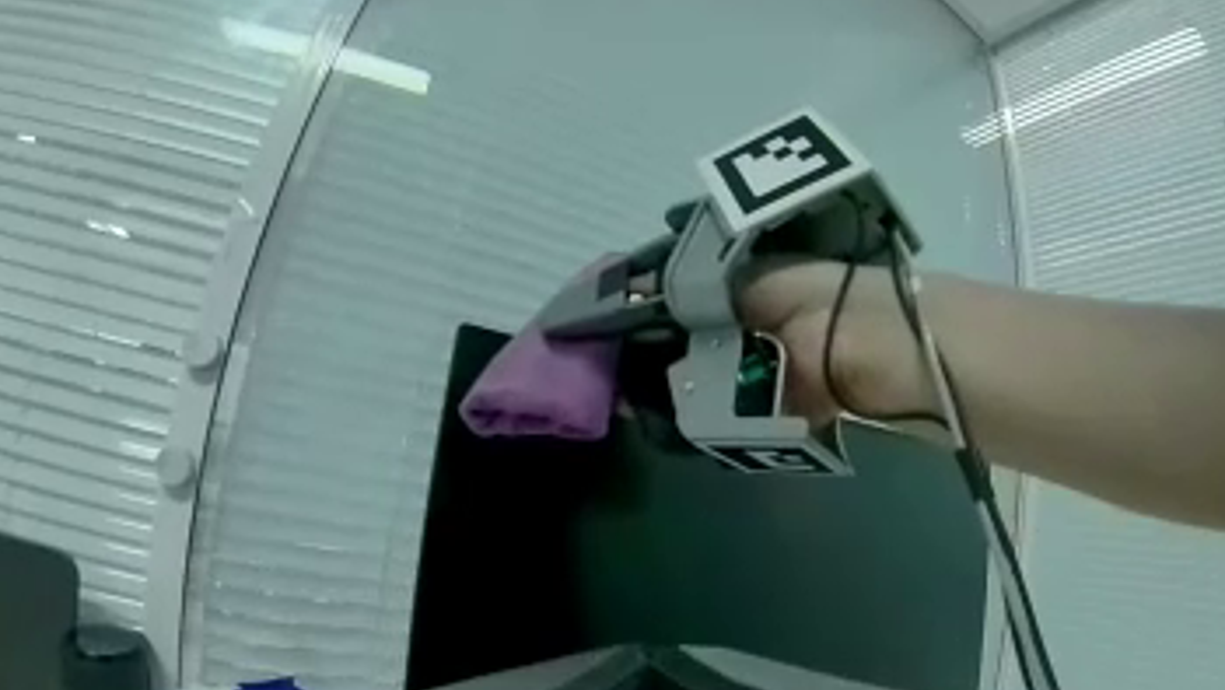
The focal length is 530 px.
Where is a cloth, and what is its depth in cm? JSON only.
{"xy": [540, 387], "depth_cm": 29.4}
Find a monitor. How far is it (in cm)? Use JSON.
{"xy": [582, 558], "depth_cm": 33.0}
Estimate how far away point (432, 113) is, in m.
0.465
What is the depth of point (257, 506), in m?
0.368
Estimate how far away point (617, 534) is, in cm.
34.3
